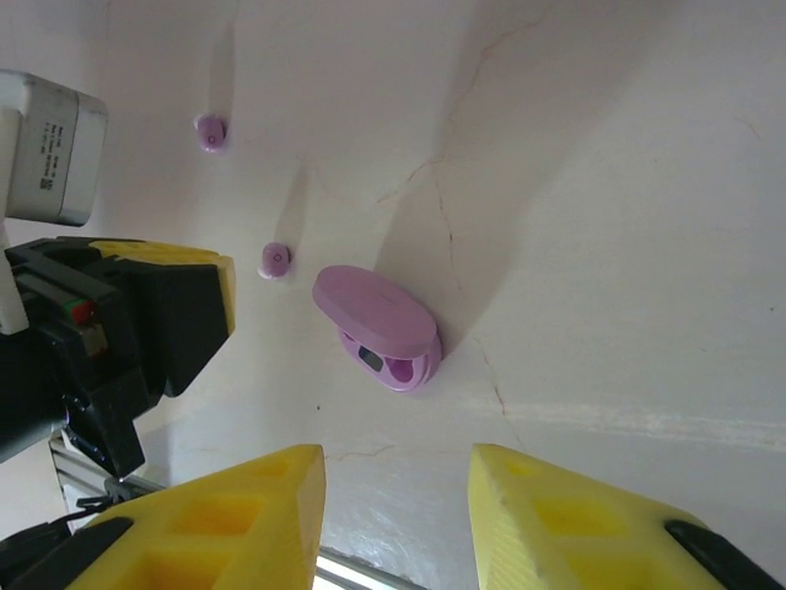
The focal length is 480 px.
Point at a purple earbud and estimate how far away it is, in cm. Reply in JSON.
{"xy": [211, 128], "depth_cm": 29.3}
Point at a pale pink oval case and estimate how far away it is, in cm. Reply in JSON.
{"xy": [388, 334], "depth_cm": 19.0}
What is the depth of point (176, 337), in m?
0.190
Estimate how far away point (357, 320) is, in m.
0.192
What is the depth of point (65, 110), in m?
0.143
